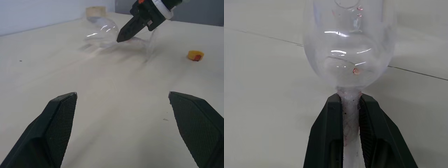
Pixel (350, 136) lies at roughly 8.3 cm from the camera.
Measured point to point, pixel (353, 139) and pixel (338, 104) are 2.6 cm apart.
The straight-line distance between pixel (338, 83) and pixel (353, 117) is 2.5 cm.
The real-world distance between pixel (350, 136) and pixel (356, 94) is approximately 2.5 cm.
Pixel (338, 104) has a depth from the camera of 7.4 cm.
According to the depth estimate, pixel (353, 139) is 8.3 cm from the camera.
